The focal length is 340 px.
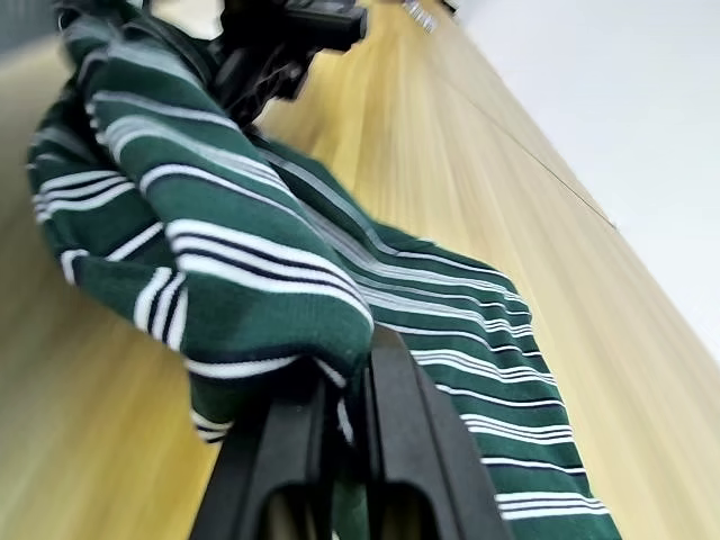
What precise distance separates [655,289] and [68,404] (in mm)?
806

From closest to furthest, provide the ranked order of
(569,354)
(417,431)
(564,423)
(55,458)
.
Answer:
1. (417,431)
2. (55,458)
3. (564,423)
4. (569,354)

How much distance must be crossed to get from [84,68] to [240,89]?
7.5cm

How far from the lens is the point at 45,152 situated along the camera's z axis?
11.9cm

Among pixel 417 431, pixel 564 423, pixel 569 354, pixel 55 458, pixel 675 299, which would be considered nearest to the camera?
pixel 417 431

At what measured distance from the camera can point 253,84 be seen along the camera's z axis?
0.177 m

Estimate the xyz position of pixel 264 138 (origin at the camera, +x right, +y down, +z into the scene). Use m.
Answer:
(-0.061, -0.098, 0.221)

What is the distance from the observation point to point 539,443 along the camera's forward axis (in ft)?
0.647

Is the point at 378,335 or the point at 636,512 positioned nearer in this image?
the point at 378,335

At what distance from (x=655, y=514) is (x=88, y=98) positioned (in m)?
0.401

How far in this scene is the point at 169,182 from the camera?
0.260ft

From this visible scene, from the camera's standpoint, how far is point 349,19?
7.06 inches

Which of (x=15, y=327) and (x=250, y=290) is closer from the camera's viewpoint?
(x=250, y=290)

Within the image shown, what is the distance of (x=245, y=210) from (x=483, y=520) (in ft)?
0.247

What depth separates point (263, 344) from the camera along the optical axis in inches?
2.54

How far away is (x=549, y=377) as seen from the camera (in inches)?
9.53

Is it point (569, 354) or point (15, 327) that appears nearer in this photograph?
point (15, 327)

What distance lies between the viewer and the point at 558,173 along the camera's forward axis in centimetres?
72.0

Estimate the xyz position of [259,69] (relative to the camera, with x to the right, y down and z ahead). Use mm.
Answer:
(-52, -115, 177)

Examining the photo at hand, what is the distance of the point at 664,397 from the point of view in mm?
372

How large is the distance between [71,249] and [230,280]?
76mm

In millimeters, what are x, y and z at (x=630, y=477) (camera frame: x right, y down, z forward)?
(206, 142, 257)

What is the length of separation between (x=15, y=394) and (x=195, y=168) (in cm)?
9.8
